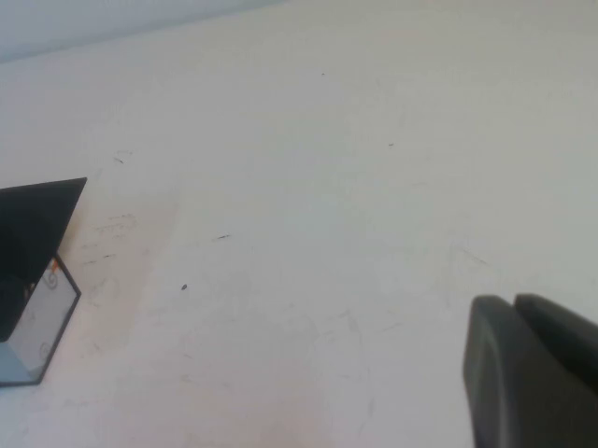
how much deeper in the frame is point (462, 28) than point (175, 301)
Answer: 22.0 centimeters
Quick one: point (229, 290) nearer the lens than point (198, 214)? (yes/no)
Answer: Yes
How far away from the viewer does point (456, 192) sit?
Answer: 36.9 centimeters
